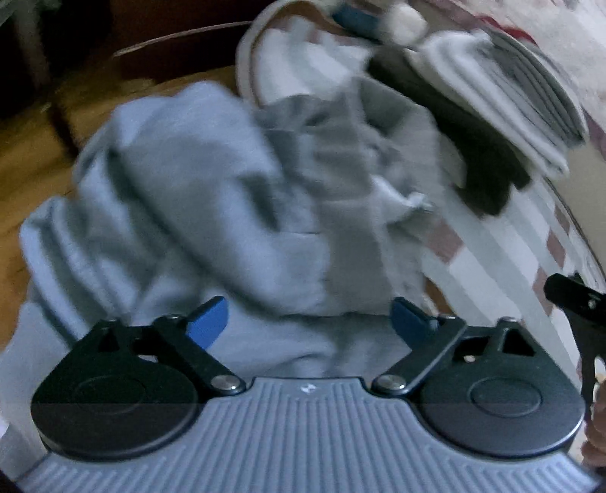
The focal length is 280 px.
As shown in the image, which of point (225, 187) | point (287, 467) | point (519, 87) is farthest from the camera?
point (519, 87)

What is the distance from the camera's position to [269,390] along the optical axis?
2.37 inches

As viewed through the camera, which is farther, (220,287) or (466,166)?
(466,166)

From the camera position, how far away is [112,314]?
19.3 centimetres

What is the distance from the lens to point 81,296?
0.19 metres

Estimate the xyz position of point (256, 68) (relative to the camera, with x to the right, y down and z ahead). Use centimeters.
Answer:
(-6.6, -25.1, 36.1)

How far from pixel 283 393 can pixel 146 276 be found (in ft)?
0.62

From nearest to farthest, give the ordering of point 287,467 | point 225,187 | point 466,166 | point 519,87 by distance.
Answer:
1. point 287,467
2. point 225,187
3. point 519,87
4. point 466,166

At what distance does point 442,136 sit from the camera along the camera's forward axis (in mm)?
342

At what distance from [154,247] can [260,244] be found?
0.09 metres

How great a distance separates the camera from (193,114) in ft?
0.67

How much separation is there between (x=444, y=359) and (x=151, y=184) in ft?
0.69

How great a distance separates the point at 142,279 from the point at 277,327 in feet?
0.39

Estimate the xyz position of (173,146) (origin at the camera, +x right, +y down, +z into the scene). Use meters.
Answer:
(-0.097, -0.071, 0.192)

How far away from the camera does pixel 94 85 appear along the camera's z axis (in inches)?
14.57

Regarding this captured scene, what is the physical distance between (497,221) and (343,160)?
0.29m

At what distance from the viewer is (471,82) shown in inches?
10.25

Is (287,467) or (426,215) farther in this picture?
(426,215)

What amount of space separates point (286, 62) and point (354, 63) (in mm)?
177

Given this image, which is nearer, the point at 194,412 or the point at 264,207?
the point at 194,412

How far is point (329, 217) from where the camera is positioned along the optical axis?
0.23m

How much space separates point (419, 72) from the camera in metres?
0.32

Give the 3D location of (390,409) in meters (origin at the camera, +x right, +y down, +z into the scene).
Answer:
(0.020, 0.037, 0.053)
